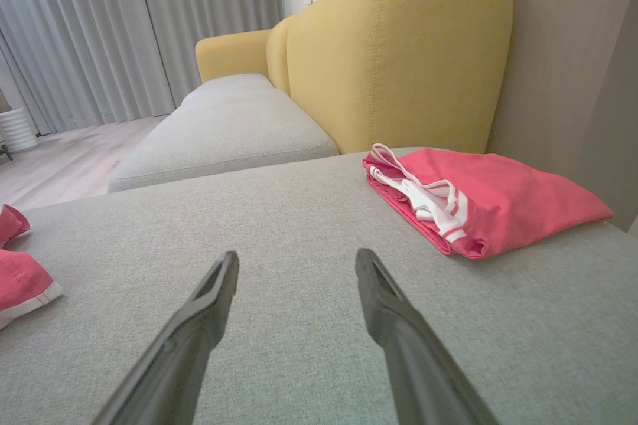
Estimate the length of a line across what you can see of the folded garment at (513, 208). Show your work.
True span: about 22.2 cm
Opposite edges: (382, 197), (611, 217)
Span in the image = sqrt((611 - 382)^2 + (217 - 197)^2) = 230 px
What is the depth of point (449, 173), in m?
0.311
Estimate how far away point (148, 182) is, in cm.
65.6
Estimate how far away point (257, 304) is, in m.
0.217
